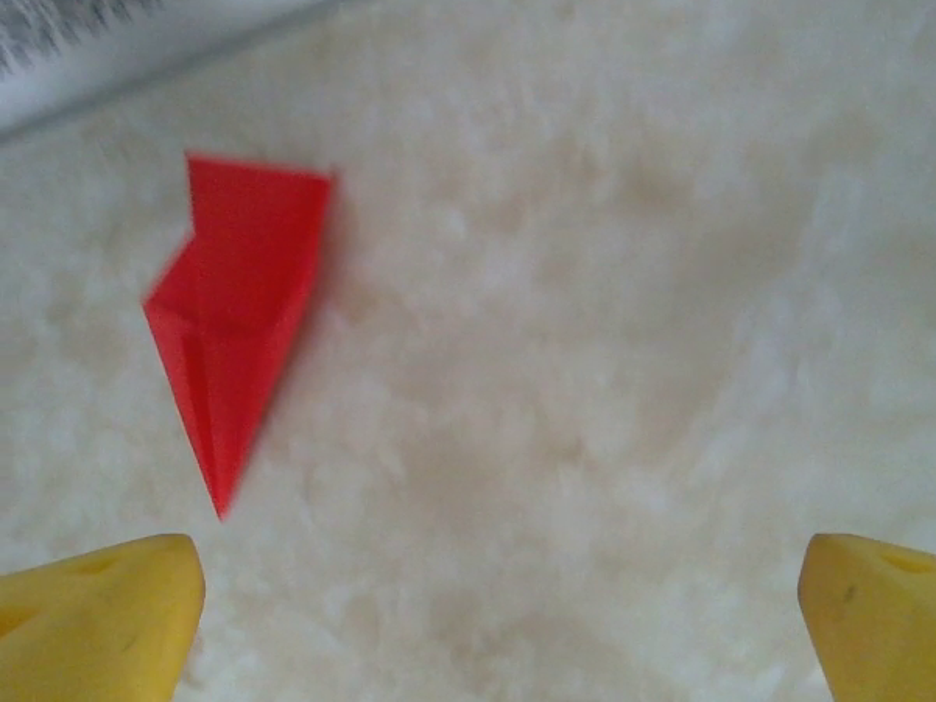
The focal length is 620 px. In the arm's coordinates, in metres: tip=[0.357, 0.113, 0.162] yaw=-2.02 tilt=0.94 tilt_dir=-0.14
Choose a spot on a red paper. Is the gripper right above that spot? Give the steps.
Red paper: at (226, 305)
Going straight down, the gripper lands at: (666, 593)
Offset right in the picture ≈ -0.201 m
Offset up in the picture ≈ 0.141 m
Picture right, in the arm's axes = (cos(yaw), sin(yaw)) = (cos(-2.02), sin(-2.02)) = (-0.434, -0.901)
Picture up, in the arm's axes = (-sin(yaw), cos(yaw)) = (0.901, -0.434)
Move = offset right * picture right + offset up * picture up = -0.201 * (-0.434, -0.901) + 0.141 * (0.901, -0.434) = (0.214, 0.120) m
New position = tip + move = (0.357, 0.113) + (0.214, 0.120) = (0.571, 0.233) m
Length of the move = sqrt(0.214^2 + 0.120^2) = 0.245 m
Lined up (within 0.02 m)? 0.245 >= 0.02, so no
